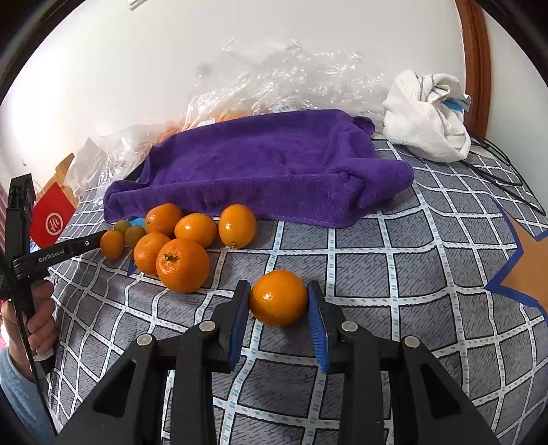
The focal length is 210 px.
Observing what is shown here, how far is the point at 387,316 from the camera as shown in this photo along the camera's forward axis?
0.354 ft

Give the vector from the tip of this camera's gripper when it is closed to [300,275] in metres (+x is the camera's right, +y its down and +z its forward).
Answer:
(0.014, -0.008, 0.011)

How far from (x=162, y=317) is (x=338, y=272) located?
0.133m

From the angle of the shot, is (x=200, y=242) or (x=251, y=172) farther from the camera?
(x=251, y=172)

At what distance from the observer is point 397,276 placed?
0.403 feet

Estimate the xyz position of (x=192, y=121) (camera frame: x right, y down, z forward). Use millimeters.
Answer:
(-196, -256, 408)

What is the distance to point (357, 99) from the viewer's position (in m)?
0.326

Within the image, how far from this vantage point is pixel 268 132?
1.049ft

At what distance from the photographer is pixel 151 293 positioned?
0.148m

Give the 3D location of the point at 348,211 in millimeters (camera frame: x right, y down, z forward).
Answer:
(54, -17, 155)

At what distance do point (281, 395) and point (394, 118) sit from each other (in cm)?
31.6

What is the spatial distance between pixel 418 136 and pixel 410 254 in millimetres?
161

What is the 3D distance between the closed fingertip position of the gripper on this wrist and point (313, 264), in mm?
31

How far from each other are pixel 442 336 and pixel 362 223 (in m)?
0.108

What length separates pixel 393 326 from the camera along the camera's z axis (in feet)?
0.338

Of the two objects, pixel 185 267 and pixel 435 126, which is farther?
pixel 435 126

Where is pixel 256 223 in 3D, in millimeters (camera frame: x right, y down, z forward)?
(-18, -8, 169)

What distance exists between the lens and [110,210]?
0.241 m

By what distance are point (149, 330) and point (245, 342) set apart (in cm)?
7.9

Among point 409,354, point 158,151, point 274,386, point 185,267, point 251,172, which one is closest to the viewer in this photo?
point 409,354

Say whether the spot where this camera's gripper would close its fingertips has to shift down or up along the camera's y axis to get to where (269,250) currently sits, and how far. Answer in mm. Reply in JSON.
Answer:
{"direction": "up", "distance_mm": 23}

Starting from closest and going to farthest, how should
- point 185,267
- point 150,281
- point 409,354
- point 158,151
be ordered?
point 409,354
point 185,267
point 150,281
point 158,151

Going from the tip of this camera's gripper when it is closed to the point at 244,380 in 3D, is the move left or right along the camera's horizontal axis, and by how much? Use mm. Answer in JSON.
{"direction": "left", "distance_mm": 20}

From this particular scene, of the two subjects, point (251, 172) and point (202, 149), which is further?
point (202, 149)

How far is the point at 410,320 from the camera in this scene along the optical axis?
101mm

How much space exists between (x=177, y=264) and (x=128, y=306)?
0.079 metres

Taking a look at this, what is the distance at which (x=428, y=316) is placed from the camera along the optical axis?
9.7 centimetres
